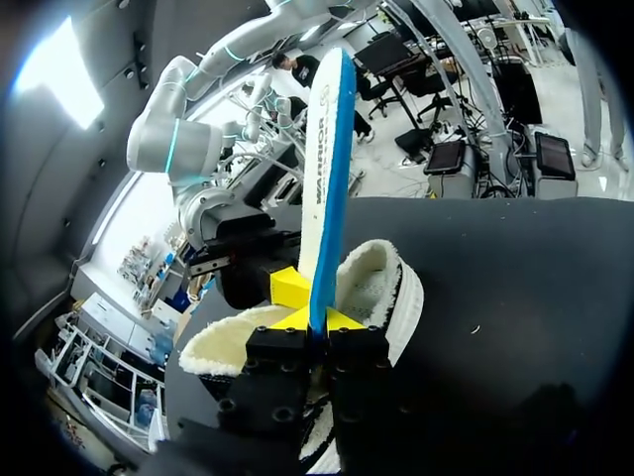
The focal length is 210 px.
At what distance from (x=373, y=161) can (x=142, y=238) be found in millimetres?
4902

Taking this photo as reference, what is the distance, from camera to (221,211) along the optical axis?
0.725 ft

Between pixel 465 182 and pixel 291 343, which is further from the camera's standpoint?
pixel 465 182

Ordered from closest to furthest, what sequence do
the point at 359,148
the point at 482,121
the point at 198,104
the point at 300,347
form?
the point at 300,347, the point at 482,121, the point at 359,148, the point at 198,104

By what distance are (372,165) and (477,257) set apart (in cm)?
208.2

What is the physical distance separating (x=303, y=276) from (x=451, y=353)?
0.126 metres

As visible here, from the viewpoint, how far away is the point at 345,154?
87mm

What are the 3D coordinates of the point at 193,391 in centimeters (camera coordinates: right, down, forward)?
(-25.4, 32.1, 27.5)

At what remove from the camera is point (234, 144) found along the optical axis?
1.243 meters

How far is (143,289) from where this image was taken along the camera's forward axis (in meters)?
3.275

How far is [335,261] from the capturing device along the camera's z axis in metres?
0.092

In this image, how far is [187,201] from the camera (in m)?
0.254

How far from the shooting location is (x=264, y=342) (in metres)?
0.072

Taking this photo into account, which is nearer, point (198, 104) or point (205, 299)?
point (205, 299)

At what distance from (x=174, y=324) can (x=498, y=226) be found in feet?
12.832

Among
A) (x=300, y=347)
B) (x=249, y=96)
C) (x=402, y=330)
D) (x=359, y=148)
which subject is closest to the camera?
(x=300, y=347)

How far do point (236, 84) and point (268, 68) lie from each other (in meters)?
1.080

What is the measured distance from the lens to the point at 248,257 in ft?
0.581

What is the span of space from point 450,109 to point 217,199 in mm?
2398

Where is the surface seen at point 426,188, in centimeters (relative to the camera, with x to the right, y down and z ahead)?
(75.3, -31.0, 131.0)

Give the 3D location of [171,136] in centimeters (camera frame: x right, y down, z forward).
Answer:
(-19.8, -13.0, 20.9)

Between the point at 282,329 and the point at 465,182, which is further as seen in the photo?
the point at 465,182

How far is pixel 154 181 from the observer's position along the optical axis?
3.561 m
